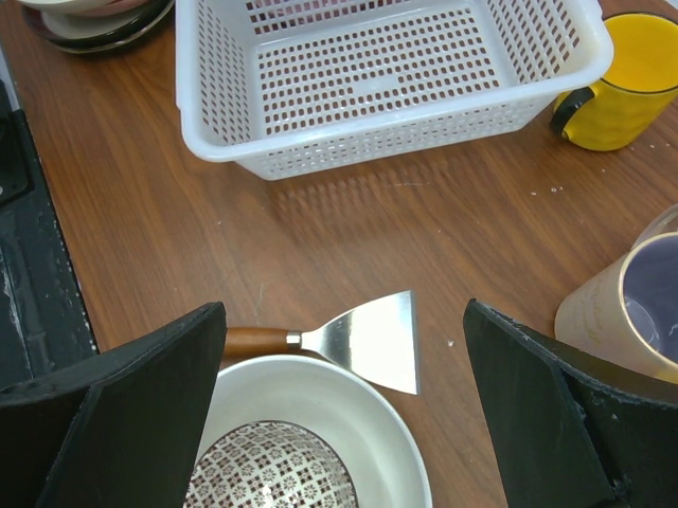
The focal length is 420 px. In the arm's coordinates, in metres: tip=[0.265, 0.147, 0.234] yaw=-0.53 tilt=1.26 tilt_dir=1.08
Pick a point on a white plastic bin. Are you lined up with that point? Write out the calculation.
White plastic bin: at (295, 87)
Where the gripper would land, going straight down: (375, 378)
Error right in the image ≈ -0.082 m
Error up in the image ≈ 0.316 m
Image right, in the arm's axes = (cos(yaw), sin(yaw)) = (cos(-0.53), sin(-0.53)) = (0.863, -0.506)
Image up, in the arm's axes = (-sin(yaw), cos(yaw)) = (0.506, 0.863)
Move = error right × image right + error up × image up = -0.082 × (0.863, -0.506) + 0.316 × (0.506, 0.863) = (0.089, 0.314) m
Target = tip + move = (0.265, 0.147) + (0.089, 0.314) = (0.354, 0.461) m
Distance to move = √(0.089² + 0.314²) = 0.326 m
Lined up (within 0.02 m)? 0.326 ≥ 0.02, so no
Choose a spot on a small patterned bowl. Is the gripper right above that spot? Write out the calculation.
Small patterned bowl: at (273, 465)
Where the gripper would land, going straight down: (375, 378)
Error right in the image ≈ -0.066 m
Error up in the image ≈ -0.062 m
Image right, in the arm's axes = (cos(yaw), sin(yaw)) = (cos(-0.53), sin(-0.53)) = (0.863, -0.506)
Image up, in the arm's axes = (-sin(yaw), cos(yaw)) = (0.506, 0.863)
Move = error right × image right + error up × image up = -0.066 × (0.863, -0.506) + (-0.062) × (0.506, 0.863) = (-0.088, -0.020) m
Target = tip + move = (0.265, 0.147) + (-0.088, -0.020) = (0.177, 0.127) m
Distance to move = √((-0.088)² + (-0.020)²) = 0.090 m
Lined up (within 0.02 m)? 0.090 ≥ 0.02, so no
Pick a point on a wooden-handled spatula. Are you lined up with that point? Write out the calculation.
Wooden-handled spatula: at (371, 341)
Where the gripper would land, going straight down: (375, 378)
Error right in the image ≈ -0.003 m
Error up in the image ≈ 0.032 m
Image right, in the arm's axes = (cos(yaw), sin(yaw)) = (cos(-0.53), sin(-0.53)) = (0.863, -0.506)
Image up, in the arm's axes = (-sin(yaw), cos(yaw)) = (0.506, 0.863)
Move = error right × image right + error up × image up = -0.003 × (0.863, -0.506) + 0.032 × (0.506, 0.863) = (0.014, 0.029) m
Target = tip + move = (0.265, 0.147) + (0.014, 0.029) = (0.279, 0.176) m
Distance to move = √(0.014² + 0.029²) = 0.032 m
Lined up (within 0.02 m)? 0.032 ≥ 0.02, so no
